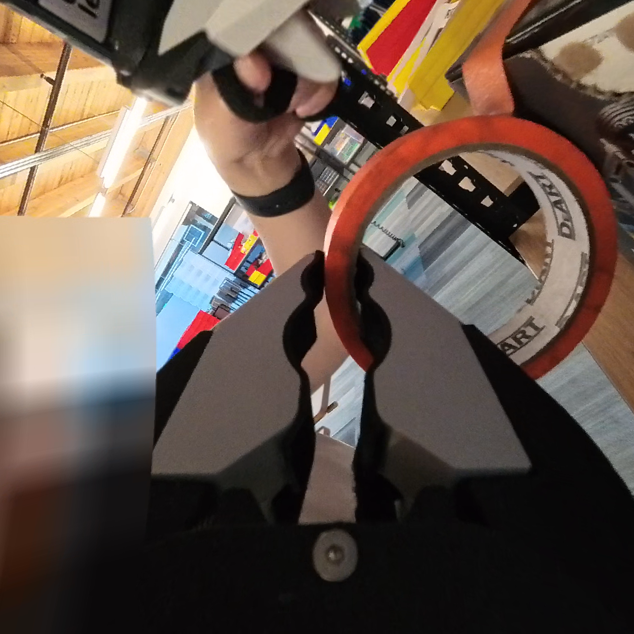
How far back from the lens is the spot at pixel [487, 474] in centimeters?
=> roughly 6.4 cm
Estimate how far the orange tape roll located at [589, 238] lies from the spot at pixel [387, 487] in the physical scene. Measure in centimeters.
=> roughly 23.3 cm
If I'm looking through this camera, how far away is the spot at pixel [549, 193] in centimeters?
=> roughly 12.4 cm
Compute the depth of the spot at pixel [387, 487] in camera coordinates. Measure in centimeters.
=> roughly 29.3 cm
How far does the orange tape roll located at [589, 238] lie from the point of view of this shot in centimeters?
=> roughly 11.8 cm
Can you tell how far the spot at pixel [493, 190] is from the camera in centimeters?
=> roughly 35.1 cm
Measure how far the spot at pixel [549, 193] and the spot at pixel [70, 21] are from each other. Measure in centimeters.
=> roughly 22.2 cm
